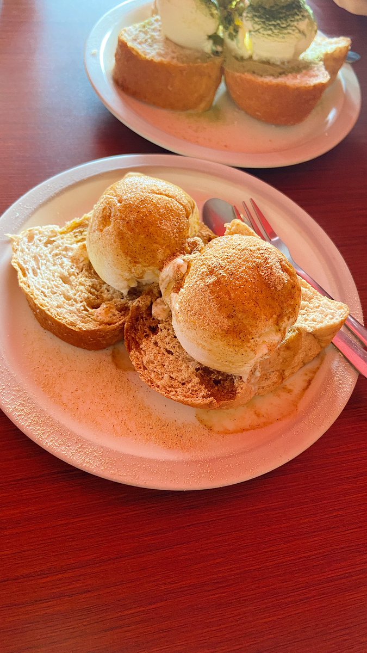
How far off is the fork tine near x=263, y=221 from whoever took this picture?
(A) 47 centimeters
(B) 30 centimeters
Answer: A
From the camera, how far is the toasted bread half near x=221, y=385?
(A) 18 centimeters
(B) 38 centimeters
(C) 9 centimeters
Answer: B
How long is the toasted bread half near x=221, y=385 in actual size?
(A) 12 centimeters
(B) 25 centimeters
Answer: A
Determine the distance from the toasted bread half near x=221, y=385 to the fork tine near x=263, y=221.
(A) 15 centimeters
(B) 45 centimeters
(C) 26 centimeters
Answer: A
